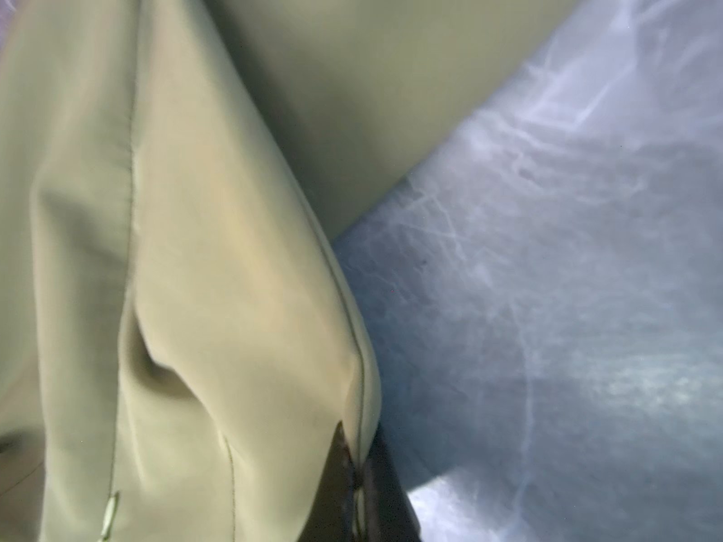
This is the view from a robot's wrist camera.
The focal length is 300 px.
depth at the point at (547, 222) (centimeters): 9.0
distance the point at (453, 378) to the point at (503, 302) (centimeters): 2.9
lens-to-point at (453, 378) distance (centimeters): 10.3
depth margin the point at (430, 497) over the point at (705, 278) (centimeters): 3.1
